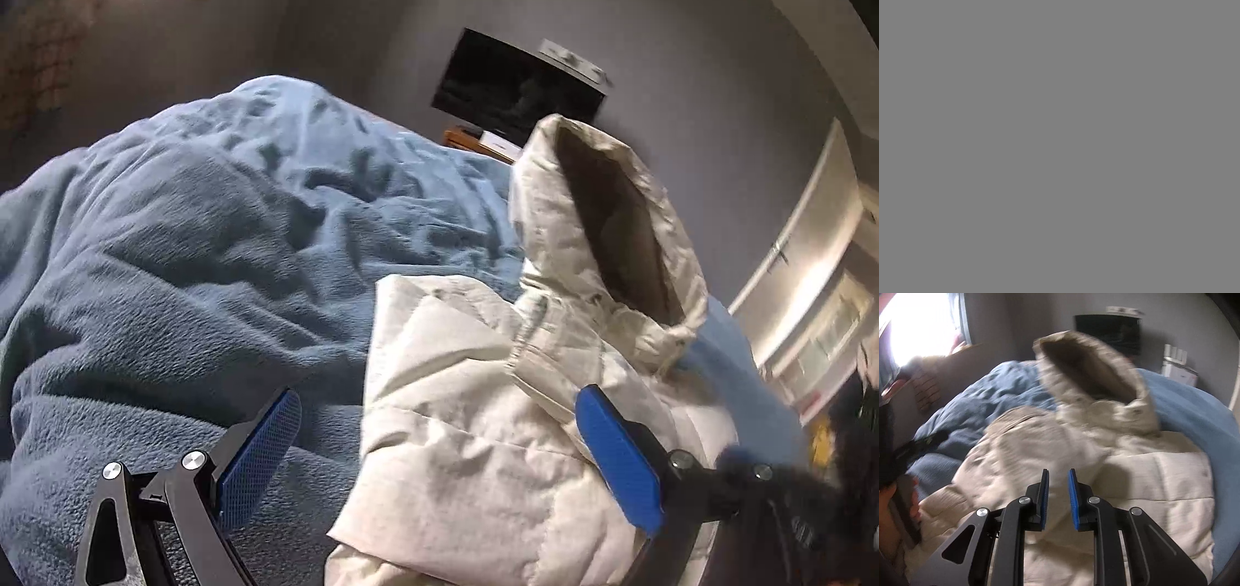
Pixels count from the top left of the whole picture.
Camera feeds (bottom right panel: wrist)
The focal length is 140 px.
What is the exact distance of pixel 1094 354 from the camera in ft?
0.86

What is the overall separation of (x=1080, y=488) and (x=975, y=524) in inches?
2.60

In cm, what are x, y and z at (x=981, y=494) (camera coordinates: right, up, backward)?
(-12.1, -8.7, -18.1)

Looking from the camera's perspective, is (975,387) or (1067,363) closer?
(1067,363)

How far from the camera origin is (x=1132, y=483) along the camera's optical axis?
7.53 inches

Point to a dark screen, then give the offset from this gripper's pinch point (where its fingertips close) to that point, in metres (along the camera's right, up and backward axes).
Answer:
(1107, 331), offset (0.492, 1.145, -0.925)

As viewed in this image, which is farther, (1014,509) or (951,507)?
(951,507)

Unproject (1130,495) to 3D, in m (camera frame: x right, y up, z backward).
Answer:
(0.108, -0.086, -0.180)

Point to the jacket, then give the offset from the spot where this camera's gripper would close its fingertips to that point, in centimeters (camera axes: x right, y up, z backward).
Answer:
(1138, 485), offset (12.5, -3.6, -5.7)

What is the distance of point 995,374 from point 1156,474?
2.888ft

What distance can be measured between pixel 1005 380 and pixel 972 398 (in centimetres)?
21.3

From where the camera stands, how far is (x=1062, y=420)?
353mm

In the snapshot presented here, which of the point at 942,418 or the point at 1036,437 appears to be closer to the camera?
the point at 1036,437

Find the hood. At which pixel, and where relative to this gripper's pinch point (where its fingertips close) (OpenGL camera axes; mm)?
[1093, 383], offset (85, 175, -192)

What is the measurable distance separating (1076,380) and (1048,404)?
0.14m

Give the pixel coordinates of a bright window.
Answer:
(919,327)

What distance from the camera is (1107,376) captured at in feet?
0.91

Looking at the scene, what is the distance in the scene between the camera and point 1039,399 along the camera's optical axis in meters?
0.46

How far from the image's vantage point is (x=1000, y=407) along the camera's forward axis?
1.431ft

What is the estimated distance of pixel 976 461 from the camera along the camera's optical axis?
225 millimetres

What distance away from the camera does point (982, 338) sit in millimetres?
1200
